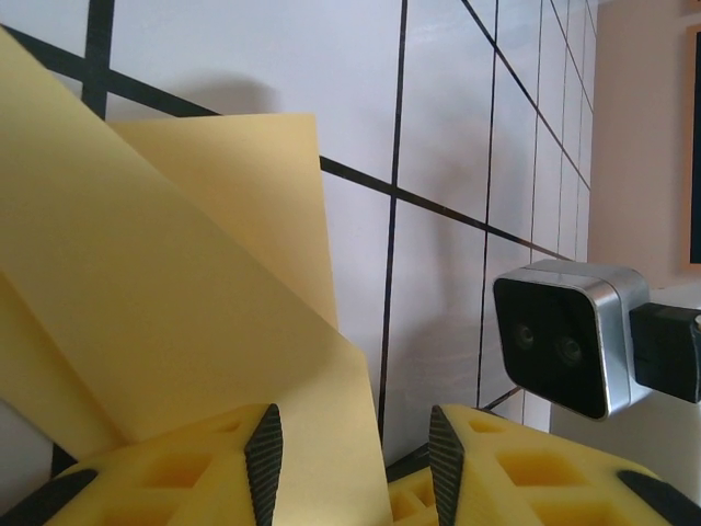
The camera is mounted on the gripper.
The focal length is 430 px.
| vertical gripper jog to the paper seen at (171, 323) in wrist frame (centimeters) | up 2.9 |
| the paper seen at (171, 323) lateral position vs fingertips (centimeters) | left 3.3 |
